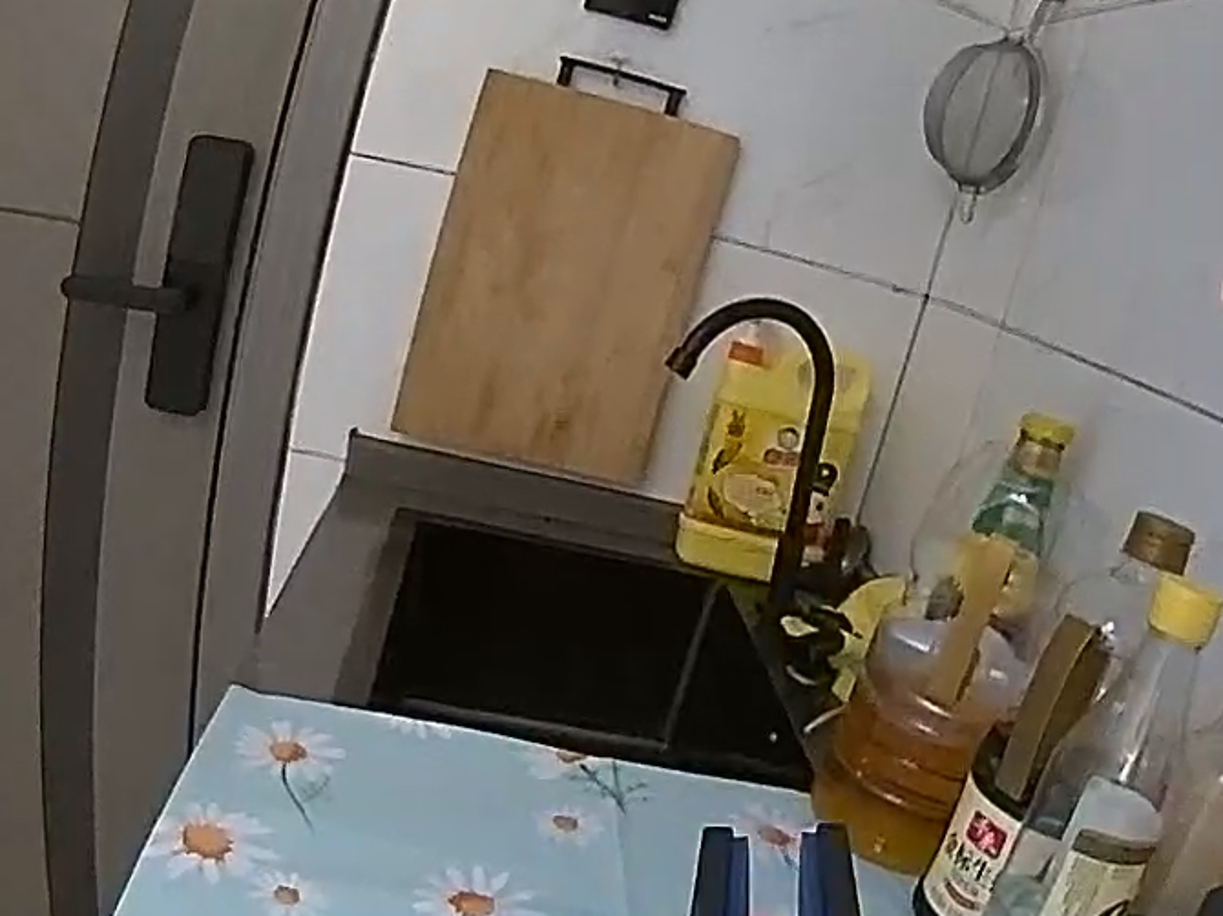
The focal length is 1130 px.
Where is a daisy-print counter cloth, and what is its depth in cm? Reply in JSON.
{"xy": [362, 904], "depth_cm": 49.0}
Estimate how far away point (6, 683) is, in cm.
108.4
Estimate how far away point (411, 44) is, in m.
0.94
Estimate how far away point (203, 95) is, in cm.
92.5
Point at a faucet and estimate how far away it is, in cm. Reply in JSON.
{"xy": [736, 311], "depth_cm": 90.9}
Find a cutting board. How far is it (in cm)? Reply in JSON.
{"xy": [585, 203], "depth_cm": 101.4}
